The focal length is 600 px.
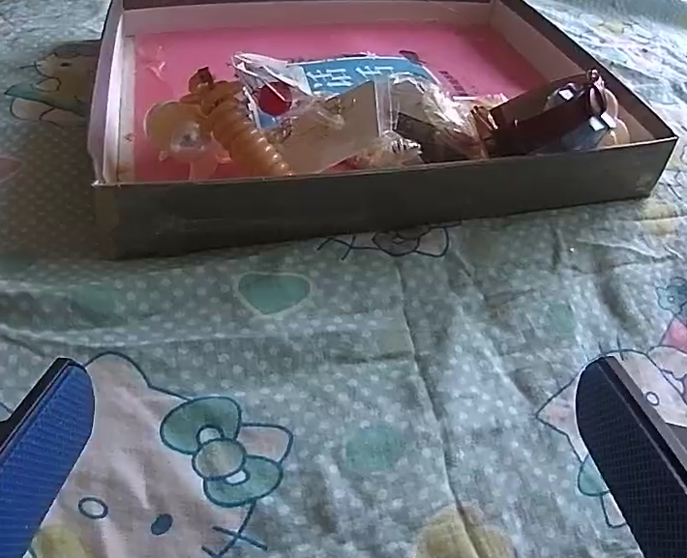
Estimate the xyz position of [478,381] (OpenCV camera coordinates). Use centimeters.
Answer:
(5.3, 4.1, 22.9)

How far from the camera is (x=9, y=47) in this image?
1.128 ft

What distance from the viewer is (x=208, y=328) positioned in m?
0.220

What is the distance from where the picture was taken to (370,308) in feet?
0.797

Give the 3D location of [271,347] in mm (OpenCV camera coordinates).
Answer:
(-27, 26, 220)

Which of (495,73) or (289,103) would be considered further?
(495,73)

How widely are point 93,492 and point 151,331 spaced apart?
0.066 meters

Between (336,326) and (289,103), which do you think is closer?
(336,326)

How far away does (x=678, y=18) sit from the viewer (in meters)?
0.544

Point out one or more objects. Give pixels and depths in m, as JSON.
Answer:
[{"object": "cartoon-print blanket", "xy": [293, 362], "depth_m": 0.222}, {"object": "shallow box", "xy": [380, 207], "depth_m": 0.258}]

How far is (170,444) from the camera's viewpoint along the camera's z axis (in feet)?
0.632

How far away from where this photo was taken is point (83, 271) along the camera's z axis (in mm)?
227

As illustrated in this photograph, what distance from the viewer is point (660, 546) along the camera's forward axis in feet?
0.256

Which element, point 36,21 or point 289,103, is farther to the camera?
point 36,21

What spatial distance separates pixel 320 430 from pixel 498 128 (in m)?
0.155

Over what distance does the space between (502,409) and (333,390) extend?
66mm

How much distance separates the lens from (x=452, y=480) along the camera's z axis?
0.655 feet

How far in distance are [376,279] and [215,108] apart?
10.3cm
